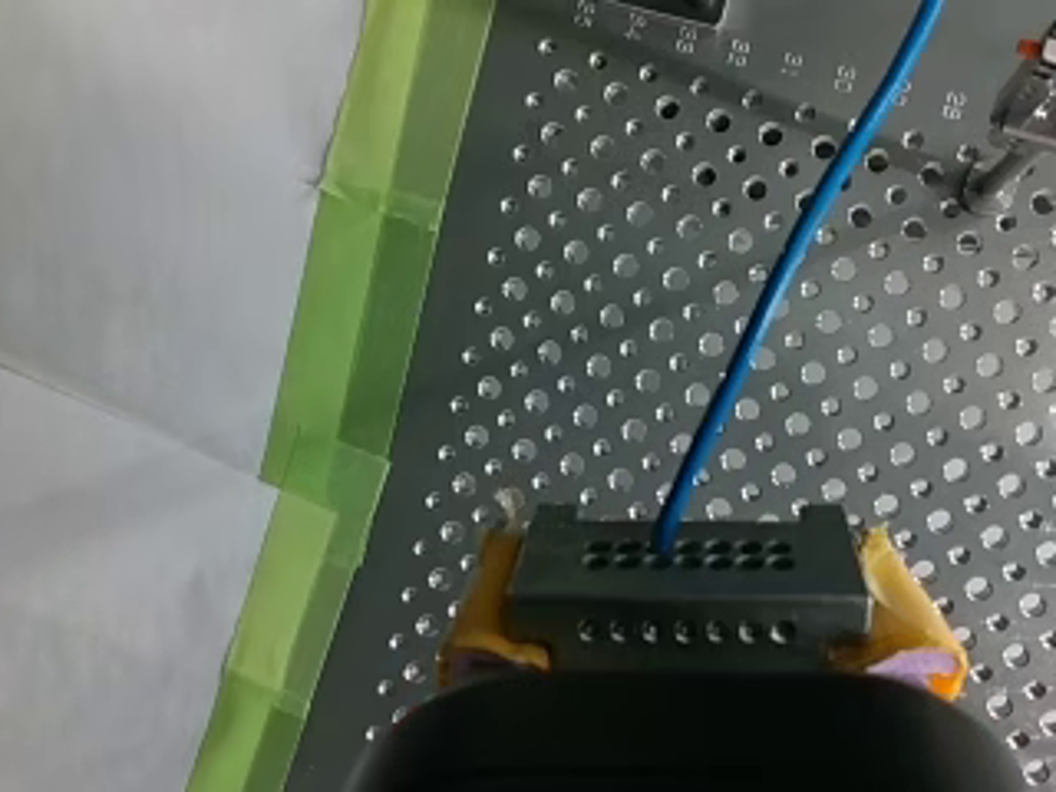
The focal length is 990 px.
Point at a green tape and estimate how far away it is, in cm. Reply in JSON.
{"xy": [391, 166], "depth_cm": 38.7}
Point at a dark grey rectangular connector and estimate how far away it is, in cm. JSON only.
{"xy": [763, 602], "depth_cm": 11.4}
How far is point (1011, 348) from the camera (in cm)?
36.1
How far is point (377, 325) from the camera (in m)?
0.393
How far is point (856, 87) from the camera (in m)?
0.361
